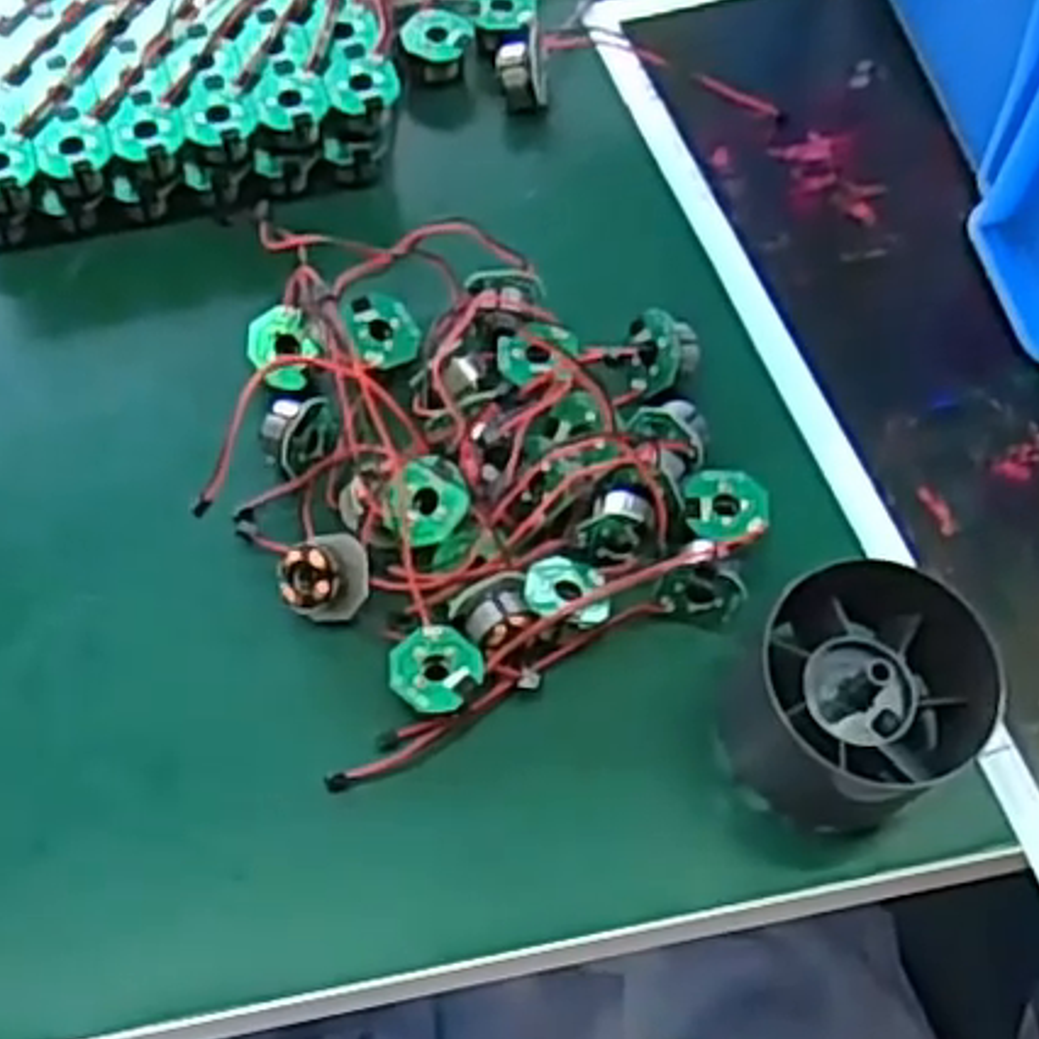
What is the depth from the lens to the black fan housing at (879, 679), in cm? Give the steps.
Opposite edges: (722, 695), (1005, 695)
Actual size across the view ≈ 6.3 cm
Size in the image = 1005 - 722 = 283 px
Focal length ≈ 1370 px
Distance = focal length × actual size / size in the image = 1370 × 6.3 / 283 = 30.5 cm
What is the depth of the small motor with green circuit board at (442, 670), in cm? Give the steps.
Opposite edges: (389, 670), (486, 670)
Actual size across the view ≈ 2.3 cm
Size in the image = 486 - 389 = 97 px
Distance = focal length × actual size / size in the image = 1370 × 2.3 / 97 = 32.5 cm
